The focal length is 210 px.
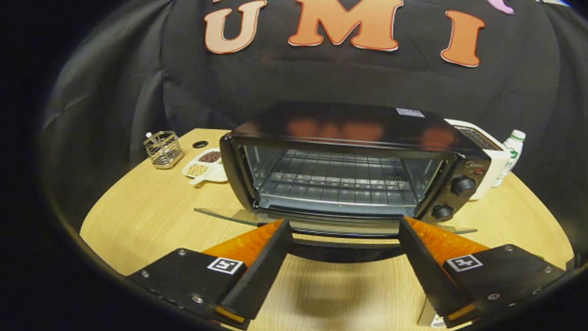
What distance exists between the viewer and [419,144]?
24.9cm

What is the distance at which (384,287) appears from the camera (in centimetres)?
25.1

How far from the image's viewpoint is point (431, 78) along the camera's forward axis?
1.939 ft

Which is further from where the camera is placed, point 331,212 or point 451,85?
point 451,85

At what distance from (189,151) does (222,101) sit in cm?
35.1

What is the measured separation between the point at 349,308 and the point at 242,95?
3.095ft

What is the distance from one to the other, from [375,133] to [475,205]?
375mm

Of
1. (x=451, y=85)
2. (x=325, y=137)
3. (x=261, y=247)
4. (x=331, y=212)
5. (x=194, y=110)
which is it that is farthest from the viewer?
(x=194, y=110)

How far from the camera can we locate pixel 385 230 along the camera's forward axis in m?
0.35

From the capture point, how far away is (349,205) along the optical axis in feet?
1.27

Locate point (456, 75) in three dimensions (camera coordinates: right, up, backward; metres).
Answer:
(0.591, 0.392, -0.540)

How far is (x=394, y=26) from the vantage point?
20.32 inches

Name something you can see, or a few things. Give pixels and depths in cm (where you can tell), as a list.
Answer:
- dark door handle (342, 249)
- black toaster oven (349, 133): 29.2 cm
- green label (512, 148)
- wooden table (142, 214)
- white appliance (484, 141): 32.4 cm
- wire basket (163, 148)

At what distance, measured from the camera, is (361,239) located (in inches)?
13.74

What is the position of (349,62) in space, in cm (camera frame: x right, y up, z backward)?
(18.3, 43.3, -66.3)

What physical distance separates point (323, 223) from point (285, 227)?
242 mm

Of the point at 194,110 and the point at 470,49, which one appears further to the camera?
the point at 194,110

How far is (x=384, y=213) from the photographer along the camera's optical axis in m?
0.36
